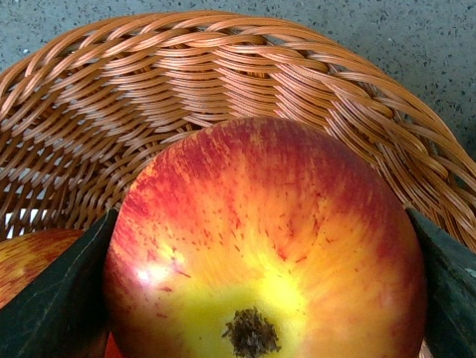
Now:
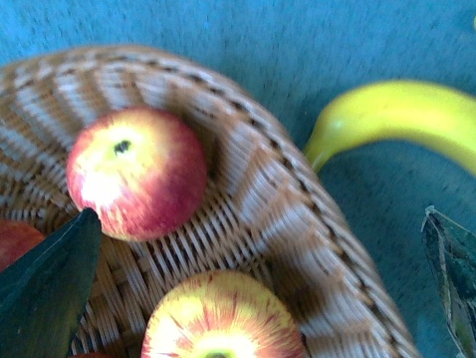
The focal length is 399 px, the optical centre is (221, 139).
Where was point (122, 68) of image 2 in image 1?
[258, 53]
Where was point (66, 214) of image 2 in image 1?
hidden
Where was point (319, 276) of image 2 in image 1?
out of view
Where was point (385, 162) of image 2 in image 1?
out of view
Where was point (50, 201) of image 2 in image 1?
hidden
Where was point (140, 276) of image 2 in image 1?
hidden
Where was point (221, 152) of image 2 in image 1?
hidden
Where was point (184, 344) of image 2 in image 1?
out of view
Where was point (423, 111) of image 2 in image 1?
out of view
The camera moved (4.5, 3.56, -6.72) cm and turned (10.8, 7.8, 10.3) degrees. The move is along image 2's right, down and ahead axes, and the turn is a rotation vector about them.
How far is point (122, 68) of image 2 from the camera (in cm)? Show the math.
Match in image 1: (258, 53)
Lens distortion: small
With the camera's turn undone = (258, 53) rotated by (-10.8, -7.8, -10.3) degrees = (195, 129)
Parallax in x = 195 - 122 = 73 px
Pixels from centre = 195 - 221 = -26 px
Depth = (focal length × move right - pixels from centre × move ahead) / parallax = (399 × 4.5 - (-26) × (-6.72)) / 73 = (1795.5 - 174.72) / 73 = 1620.78 / 73 = 22.2 cm
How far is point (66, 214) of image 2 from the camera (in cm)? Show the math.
Match in image 1: hidden, so can't triangulate
Depth by eye ≈ 25.0 cm
